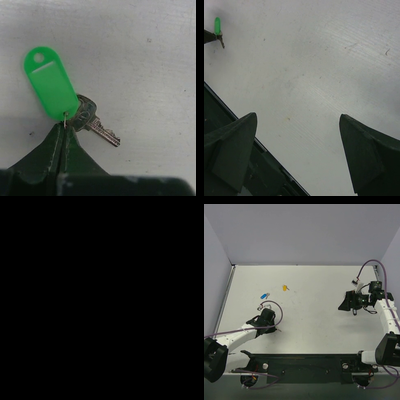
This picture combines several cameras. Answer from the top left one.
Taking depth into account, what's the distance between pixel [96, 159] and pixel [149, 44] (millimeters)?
~89 mm
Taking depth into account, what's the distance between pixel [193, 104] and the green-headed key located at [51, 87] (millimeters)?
~109 mm
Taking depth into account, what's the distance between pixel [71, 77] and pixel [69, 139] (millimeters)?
~45 mm
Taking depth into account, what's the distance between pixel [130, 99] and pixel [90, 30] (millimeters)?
~55 mm
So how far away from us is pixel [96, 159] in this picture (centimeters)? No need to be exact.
~17 cm
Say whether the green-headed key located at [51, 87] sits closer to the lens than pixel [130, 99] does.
Yes
